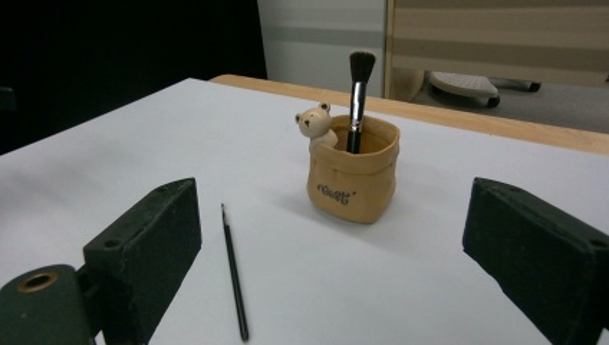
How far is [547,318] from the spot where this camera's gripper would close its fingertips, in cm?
6.8

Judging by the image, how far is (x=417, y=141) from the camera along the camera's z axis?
39.2cm

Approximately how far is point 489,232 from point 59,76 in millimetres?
1272

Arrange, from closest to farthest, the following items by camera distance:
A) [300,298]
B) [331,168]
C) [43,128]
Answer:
[300,298] → [331,168] → [43,128]

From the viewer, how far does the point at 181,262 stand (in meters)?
0.081

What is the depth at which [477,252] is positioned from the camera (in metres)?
0.091

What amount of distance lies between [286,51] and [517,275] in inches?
70.22

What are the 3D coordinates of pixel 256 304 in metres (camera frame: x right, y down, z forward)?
(-0.035, 0.098, 0.231)

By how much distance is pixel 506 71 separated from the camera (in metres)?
1.254

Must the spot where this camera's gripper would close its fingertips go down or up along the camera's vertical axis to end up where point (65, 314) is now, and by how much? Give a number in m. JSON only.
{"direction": "down", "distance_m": 0.017}

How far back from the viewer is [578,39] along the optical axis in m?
1.080

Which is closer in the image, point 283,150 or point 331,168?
point 331,168

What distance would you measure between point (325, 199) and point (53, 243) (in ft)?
0.892

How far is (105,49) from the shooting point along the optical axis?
3.581 ft

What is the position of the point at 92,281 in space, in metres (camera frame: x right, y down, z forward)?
(-0.042, 0.021, 0.061)

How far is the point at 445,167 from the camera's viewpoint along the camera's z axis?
343 millimetres

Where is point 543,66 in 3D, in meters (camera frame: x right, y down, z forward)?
(0.910, -0.400, 1.175)

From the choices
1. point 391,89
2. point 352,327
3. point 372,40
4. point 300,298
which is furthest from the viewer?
point 391,89

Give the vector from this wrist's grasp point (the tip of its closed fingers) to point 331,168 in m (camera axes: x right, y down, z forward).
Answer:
(0.014, -0.009, 0.149)

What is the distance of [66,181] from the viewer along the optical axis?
0.398 meters

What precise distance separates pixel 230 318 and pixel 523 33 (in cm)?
142.2

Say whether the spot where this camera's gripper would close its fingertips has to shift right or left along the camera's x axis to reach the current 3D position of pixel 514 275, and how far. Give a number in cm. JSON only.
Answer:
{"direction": "right", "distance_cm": 4.5}

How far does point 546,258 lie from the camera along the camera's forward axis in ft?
0.227

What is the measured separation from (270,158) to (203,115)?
7.76 inches

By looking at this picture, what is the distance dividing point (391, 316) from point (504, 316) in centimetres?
7.4

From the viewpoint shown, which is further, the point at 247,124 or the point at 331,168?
the point at 247,124

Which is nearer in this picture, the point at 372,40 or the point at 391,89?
the point at 372,40
